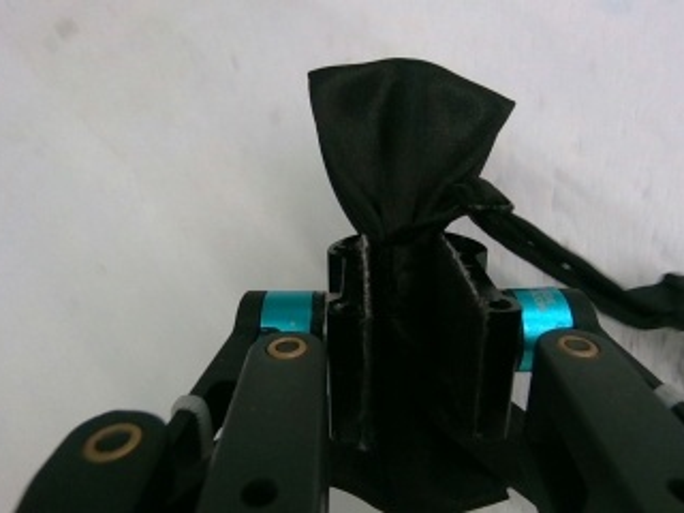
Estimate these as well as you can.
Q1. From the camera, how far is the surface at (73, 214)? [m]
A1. 0.171 m

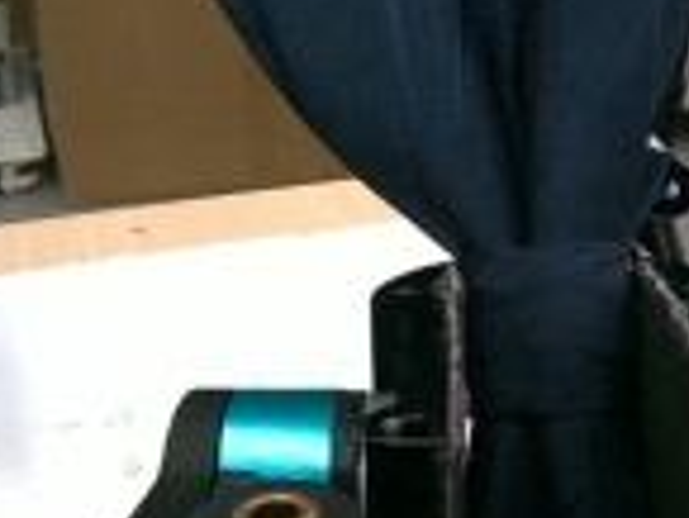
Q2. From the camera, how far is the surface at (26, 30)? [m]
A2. 2.437 m

